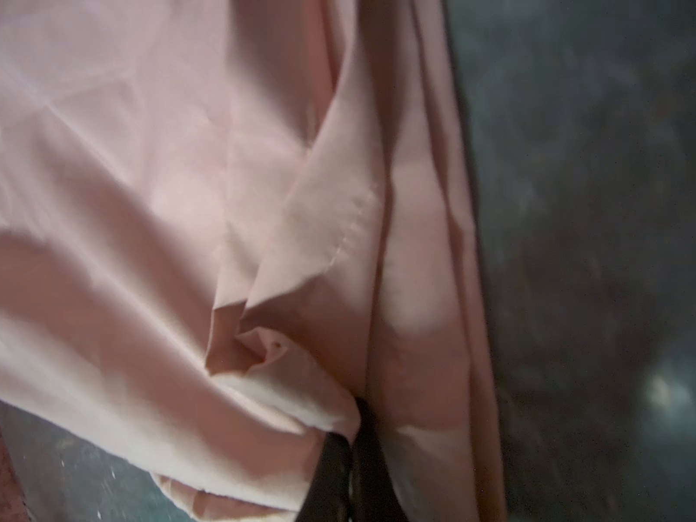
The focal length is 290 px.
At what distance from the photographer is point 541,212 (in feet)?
0.206

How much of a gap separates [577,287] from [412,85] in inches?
2.14

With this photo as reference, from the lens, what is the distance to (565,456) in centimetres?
7.1

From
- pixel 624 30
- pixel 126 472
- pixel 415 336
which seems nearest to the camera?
pixel 624 30

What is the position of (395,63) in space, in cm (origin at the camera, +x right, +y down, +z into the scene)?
(1.1, -4.2, 6.5)

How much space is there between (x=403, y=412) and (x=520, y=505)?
1.49 inches

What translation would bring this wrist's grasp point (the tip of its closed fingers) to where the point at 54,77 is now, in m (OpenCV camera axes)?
(-0.121, -0.120, 0.024)

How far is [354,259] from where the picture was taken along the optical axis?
3.03 inches

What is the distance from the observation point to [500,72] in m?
0.061

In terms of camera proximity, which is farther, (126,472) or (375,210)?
(126,472)

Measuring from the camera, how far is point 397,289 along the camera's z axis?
0.253ft

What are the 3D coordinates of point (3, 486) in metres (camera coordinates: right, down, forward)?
(-0.632, 0.387, 0.540)

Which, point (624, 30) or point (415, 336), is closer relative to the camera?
point (624, 30)

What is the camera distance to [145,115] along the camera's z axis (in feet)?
0.332

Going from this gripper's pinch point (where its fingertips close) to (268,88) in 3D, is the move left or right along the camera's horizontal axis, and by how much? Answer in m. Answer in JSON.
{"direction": "left", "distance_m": 0.018}

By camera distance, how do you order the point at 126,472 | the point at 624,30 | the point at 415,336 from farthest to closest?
the point at 126,472 > the point at 415,336 > the point at 624,30

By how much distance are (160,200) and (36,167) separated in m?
0.089

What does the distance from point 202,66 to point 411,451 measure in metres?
0.119

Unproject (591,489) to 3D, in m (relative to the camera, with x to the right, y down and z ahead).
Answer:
(0.057, 0.050, 0.070)

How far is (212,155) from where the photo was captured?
91 mm

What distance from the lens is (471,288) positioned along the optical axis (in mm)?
71

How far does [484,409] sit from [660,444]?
0.108ft

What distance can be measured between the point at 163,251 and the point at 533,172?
121 mm

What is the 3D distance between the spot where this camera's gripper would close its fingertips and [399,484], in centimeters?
2.3

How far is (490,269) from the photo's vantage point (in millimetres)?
70

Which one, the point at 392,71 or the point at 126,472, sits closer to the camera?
the point at 392,71

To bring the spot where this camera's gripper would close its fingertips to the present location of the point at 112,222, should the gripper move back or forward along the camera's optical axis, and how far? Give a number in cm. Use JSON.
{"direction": "forward", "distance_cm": 2.4}
